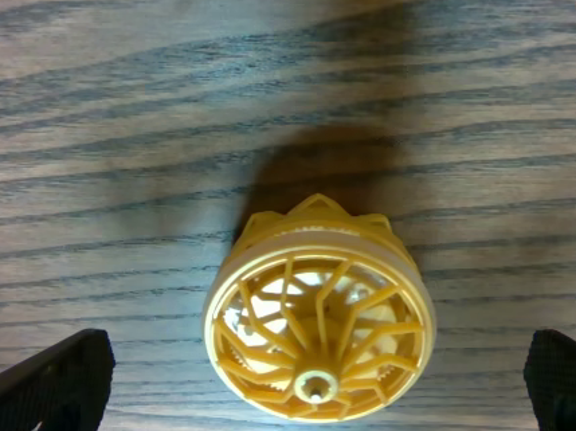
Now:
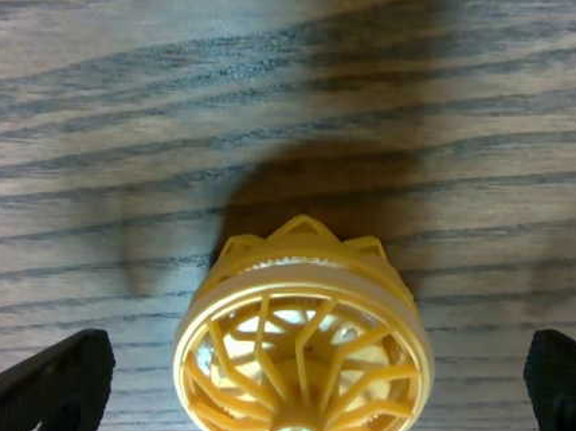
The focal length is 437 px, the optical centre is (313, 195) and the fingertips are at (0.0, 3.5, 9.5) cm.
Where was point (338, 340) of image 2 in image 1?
[351, 300]
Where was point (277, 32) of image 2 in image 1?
[299, 31]
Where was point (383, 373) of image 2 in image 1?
[391, 329]
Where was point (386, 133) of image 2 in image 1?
[392, 120]
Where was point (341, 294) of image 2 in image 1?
[355, 256]
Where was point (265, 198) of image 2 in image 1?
[285, 178]
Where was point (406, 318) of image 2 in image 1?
[411, 279]
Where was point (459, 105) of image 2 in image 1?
[457, 95]
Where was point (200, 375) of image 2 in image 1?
[229, 332]
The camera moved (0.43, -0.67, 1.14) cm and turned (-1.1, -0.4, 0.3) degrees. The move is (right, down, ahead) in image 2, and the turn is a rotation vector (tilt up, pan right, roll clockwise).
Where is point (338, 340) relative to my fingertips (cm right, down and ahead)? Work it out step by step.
In image 1: (351, 300)
Lens distortion: small
Without the rotation = (351, 300) rotated by (1.1, 0.4, -0.3) degrees = (354, 291)
Disparity in y = 291 - 340 = -49 px
Pixels from centre = 291 - 195 = 96 px
Depth = (focal length * move down - pixels from centre * move ahead) / disparity = (437 * (-0.67) - 96 * 1.14) / (-49) = (-292.79 - 109.44) / (-49) = -402.23 / (-49) = 8.2 cm
Right of the camera = (x - centre x) * depth / focal length = (338 - 313) * 8.2 / 437 = 0.5 cm
Down from the camera = (y - centre y) * depth / focal length = (340 - 195) * 8.2 / 437 = 2.7 cm
From the fingertips = (right, down, depth) - fingertips = (0.5, 2.7, 8.2) - (0.0, 3.5, 9.5) = (0.5, -0.8, -1.3) cm
If I closed now, would that point be between the fingertips? maybe
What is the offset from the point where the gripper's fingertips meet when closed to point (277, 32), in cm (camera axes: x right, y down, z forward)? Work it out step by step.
In image 1: (299, 31)
Lens distortion: small
Without the rotation = (299, 31) rotated by (1.1, 0.4, -0.3) degrees = (301, 21)
Disparity in x = 301 - 277 = 24 px
Pixels from centre = 301 - 313 = -12 px
Depth = (focal length * move right - pixels from centre * move ahead) / disparity = (437 * 0.43 - (-12) * 1.14) / 24 = (187.91 - (-13.68)) / 24 = 201.59 / 24 = 8.4 cm
Right of the camera = (x - centre x) * depth / focal length = (277 - 313) * 8.4 / 437 = -0.7 cm
Down from the camera = (y - centre y) * depth / focal length = (32 - 195) * 8.4 / 437 = -3.1 cm
From the fingertips = (right, down, depth) - fingertips = (-0.7, -3.1, 8.4) - (0.0, 3.5, 9.5) = (-0.7, -6.6, -1.1) cm
If I closed now, would that point be between the fingertips? no
